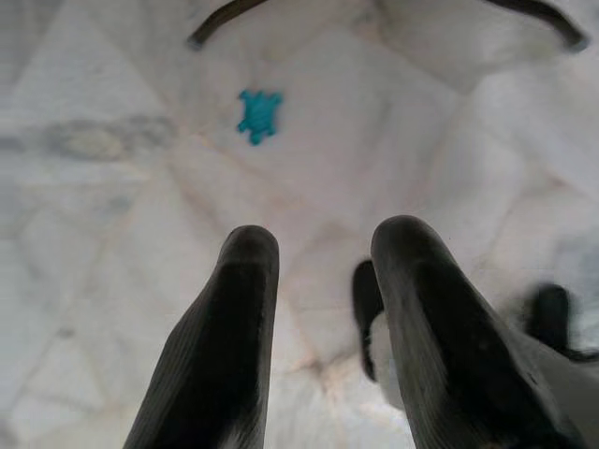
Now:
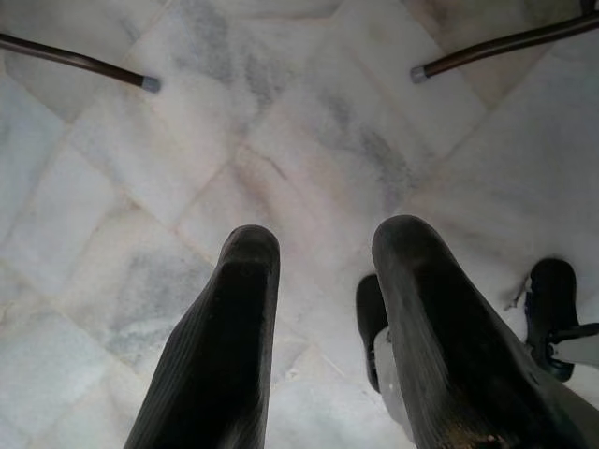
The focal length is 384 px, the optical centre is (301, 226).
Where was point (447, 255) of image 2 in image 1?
on the gripper
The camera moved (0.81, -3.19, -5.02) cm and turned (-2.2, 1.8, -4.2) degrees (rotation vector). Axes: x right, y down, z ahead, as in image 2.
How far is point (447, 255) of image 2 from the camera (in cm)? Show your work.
Match in image 1: it moves with the camera, so can't triangulate
Depth: about 8.8 cm
